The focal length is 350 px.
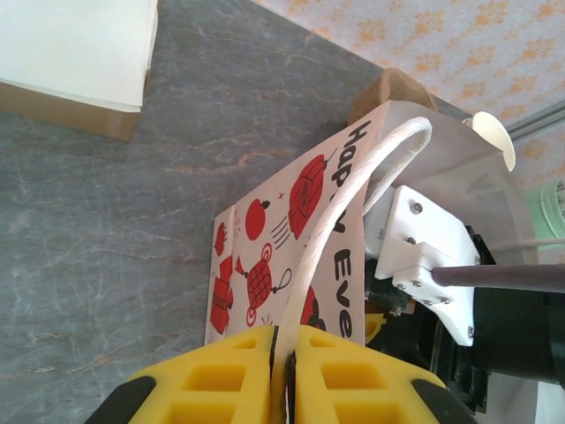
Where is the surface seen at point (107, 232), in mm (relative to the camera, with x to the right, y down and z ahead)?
(-170, 20, 344)

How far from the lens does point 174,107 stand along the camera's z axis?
419 millimetres

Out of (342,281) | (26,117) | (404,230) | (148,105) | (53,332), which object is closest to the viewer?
(342,281)

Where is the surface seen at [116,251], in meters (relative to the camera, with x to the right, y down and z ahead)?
(-0.161, 0.038, 0.343)

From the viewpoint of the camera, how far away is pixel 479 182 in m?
0.214

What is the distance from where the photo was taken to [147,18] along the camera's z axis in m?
0.365

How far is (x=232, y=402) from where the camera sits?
5.6 centimetres

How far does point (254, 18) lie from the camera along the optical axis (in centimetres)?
52.8

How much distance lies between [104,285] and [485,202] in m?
0.326

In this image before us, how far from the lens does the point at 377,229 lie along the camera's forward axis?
0.161m

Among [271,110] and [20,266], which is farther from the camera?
[271,110]

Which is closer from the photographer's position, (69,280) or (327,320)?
(327,320)

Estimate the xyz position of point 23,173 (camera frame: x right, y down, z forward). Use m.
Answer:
(-0.239, -0.037, 0.323)

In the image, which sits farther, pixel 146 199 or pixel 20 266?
pixel 146 199

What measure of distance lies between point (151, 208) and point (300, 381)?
34.0 cm

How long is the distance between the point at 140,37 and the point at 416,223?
0.336m

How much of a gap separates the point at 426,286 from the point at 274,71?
0.458 m

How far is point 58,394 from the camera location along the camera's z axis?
0.291 metres

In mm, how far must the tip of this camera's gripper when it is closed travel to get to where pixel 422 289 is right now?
67

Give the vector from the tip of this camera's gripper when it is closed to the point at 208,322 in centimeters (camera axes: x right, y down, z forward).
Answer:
(-7.2, 7.7, 25.9)

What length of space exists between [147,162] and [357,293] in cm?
33.2

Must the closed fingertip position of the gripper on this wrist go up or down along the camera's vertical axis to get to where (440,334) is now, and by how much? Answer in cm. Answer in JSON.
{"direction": "down", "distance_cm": 2.9}

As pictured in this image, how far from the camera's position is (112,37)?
33.9 centimetres

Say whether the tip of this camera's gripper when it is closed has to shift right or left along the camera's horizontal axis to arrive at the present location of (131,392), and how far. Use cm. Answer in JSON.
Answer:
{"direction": "left", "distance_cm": 2.6}

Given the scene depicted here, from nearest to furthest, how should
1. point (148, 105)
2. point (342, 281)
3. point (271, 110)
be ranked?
point (342, 281)
point (148, 105)
point (271, 110)

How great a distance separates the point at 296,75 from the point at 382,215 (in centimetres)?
42.8

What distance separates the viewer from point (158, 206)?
376 mm
